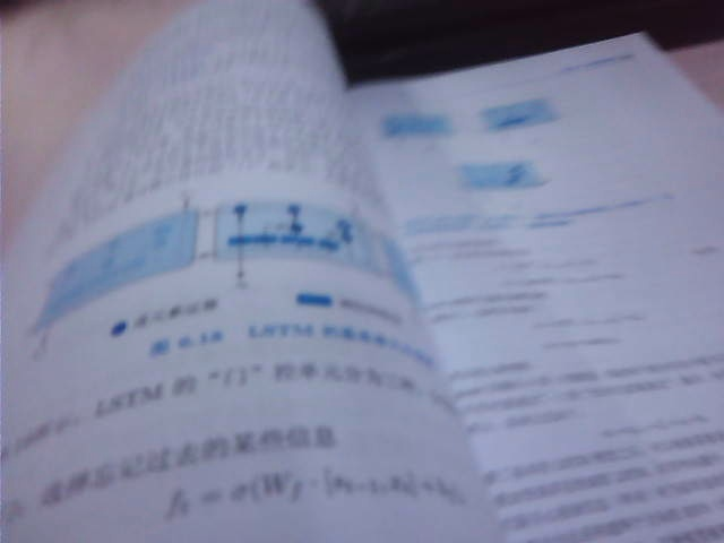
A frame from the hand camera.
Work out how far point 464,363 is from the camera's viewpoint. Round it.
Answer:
I'd estimate 6 in.
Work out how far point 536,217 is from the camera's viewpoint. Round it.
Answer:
I'd estimate 8 in.
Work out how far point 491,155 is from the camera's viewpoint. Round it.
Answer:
I'd estimate 9 in.
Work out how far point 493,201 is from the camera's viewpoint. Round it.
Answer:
I'd estimate 8 in.
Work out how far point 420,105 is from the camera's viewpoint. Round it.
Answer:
I'd estimate 10 in.
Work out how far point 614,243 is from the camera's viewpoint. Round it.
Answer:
I'd estimate 8 in.
